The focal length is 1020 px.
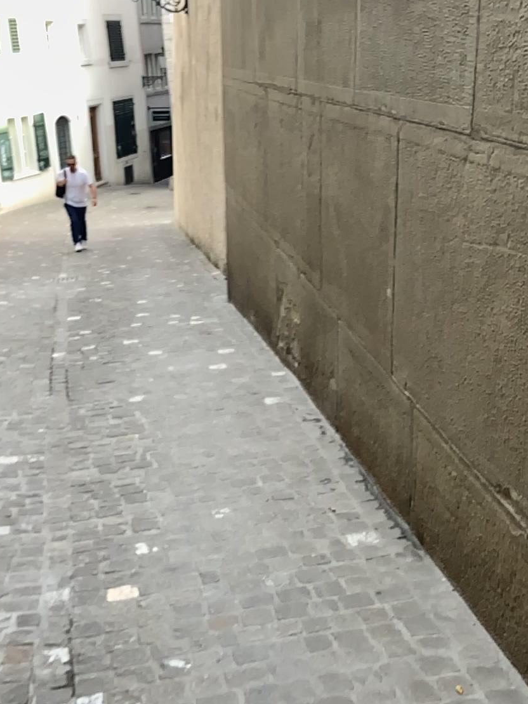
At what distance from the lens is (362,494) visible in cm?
396

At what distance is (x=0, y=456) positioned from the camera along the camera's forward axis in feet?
15.3

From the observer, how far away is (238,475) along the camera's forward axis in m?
4.27

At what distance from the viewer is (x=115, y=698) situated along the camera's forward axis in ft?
8.64

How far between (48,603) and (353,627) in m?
1.00

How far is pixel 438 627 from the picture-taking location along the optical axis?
9.35ft

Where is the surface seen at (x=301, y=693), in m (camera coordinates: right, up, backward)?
(0.09, -0.88, -2.57)

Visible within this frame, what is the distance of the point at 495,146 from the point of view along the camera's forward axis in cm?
257

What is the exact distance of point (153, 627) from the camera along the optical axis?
3.01m

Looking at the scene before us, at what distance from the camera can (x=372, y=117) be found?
3733 millimetres

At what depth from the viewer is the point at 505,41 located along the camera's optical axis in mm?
2478

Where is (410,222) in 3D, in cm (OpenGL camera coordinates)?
(47, 41, -333)

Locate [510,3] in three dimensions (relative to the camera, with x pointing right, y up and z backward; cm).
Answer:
(57, 81, -244)
